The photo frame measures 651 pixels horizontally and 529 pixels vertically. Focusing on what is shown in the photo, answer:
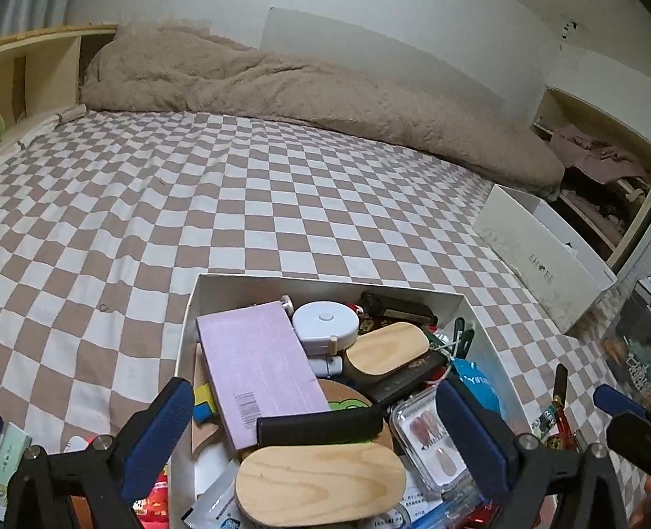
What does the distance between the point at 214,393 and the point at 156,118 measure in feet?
2.511

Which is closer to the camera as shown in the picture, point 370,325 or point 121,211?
point 370,325

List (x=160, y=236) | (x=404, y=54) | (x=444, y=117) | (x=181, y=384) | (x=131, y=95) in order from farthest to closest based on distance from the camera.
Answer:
(x=404, y=54)
(x=444, y=117)
(x=131, y=95)
(x=160, y=236)
(x=181, y=384)

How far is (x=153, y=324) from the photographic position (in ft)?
0.721

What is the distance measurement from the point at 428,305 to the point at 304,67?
0.895 meters

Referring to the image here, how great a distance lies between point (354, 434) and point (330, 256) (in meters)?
0.233

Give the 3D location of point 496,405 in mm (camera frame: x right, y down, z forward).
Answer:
(151, 117, 202)

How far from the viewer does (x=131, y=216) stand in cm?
31.8

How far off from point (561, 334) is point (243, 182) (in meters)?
0.602

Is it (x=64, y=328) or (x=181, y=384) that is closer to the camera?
(x=181, y=384)

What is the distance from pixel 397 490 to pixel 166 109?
927 mm

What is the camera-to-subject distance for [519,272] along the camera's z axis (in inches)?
18.86

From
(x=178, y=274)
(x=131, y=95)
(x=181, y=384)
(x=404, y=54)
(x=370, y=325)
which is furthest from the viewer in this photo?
(x=404, y=54)

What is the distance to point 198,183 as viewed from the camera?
418 millimetres

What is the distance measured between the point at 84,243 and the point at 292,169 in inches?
14.86

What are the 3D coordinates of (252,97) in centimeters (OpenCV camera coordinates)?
(-20.4, -49.4, 74.1)

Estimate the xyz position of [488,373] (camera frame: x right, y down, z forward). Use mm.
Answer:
(158, 100, 237)

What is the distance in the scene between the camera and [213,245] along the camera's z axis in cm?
32.0

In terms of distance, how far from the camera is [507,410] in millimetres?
205

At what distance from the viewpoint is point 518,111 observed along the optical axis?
1155mm

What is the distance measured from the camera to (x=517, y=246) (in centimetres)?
48.0

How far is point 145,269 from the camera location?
0.865 ft

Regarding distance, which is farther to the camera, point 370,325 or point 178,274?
point 178,274
